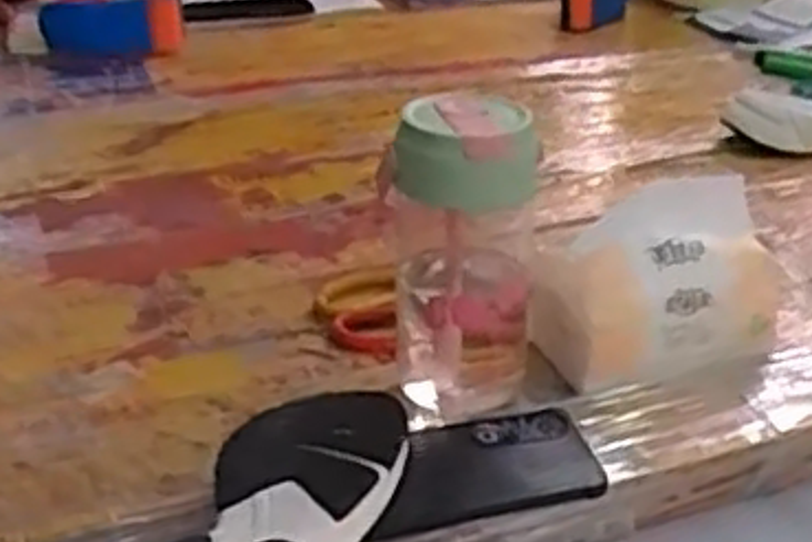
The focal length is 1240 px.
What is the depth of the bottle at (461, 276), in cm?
76.3
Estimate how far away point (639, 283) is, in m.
0.76
